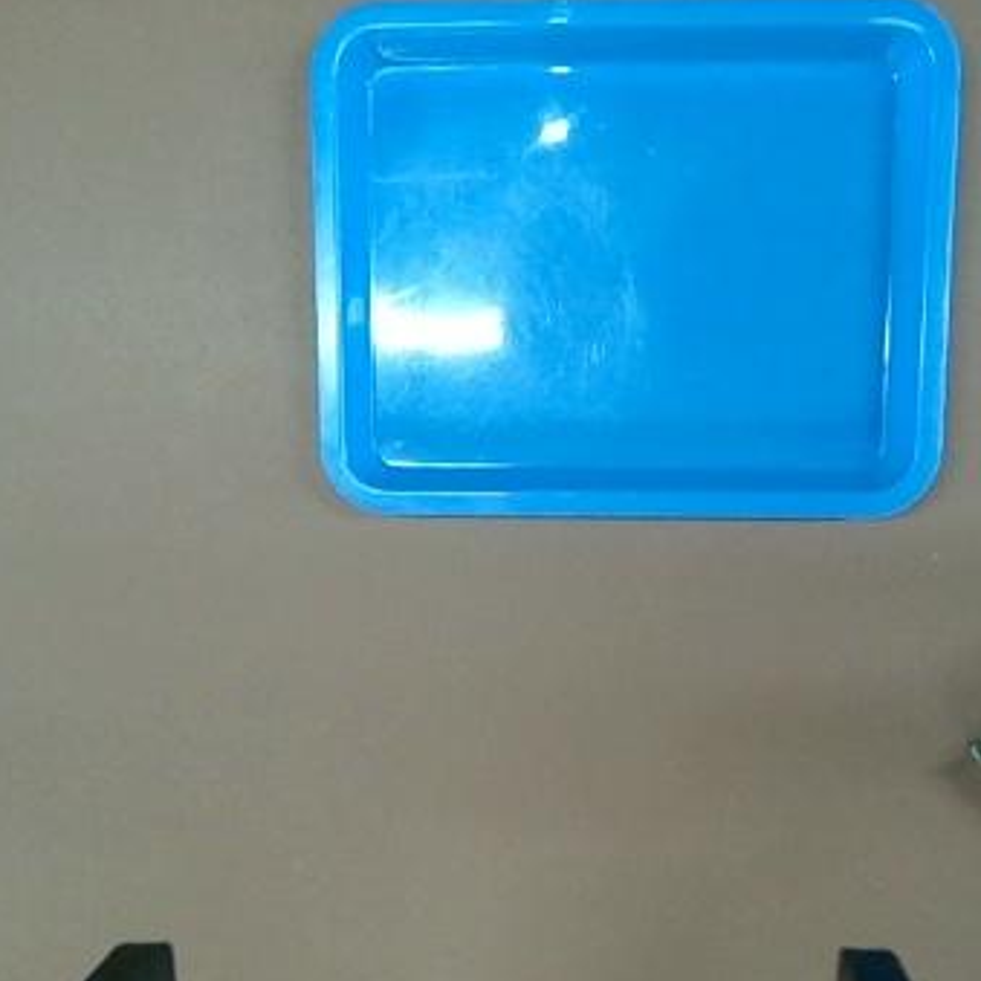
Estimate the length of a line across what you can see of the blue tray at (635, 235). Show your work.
Real size ~ 33.3 cm
Edge pixels: (316, 256), (950, 256)
Apparent size = 950 - 316 = 634 px
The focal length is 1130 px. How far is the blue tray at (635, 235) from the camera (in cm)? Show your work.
Distance from the camera = focal length * real size / apparent size = 1130 * 33.3 / 634 = 59.4 cm
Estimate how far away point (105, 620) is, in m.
0.66
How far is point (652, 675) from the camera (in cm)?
65.0
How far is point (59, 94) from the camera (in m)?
0.61
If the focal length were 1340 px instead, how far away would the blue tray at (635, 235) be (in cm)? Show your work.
Distance from the camera = focal length * real size / apparent size = 1340 * 33.3 / 634 = 70.4 cm
